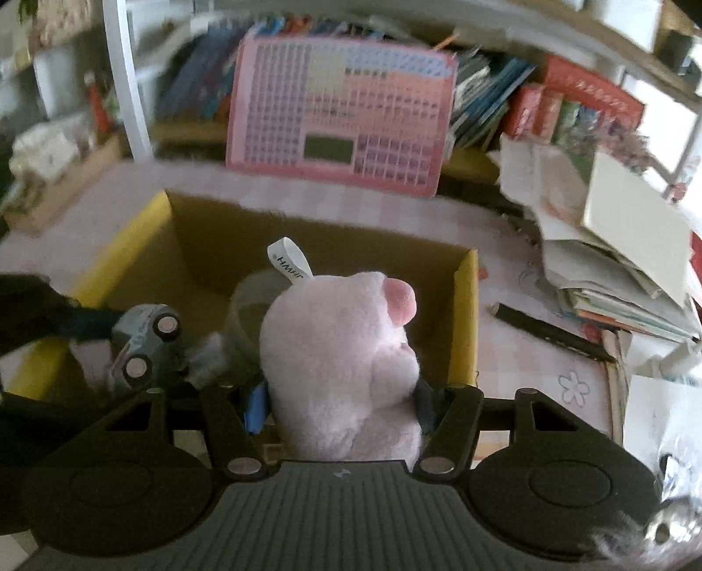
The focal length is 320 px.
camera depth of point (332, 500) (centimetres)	5
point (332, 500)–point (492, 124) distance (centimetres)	53
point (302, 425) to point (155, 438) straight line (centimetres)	6
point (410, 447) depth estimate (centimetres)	11
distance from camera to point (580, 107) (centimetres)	37
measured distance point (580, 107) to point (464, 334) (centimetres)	53
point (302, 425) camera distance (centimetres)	11
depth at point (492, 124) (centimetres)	42
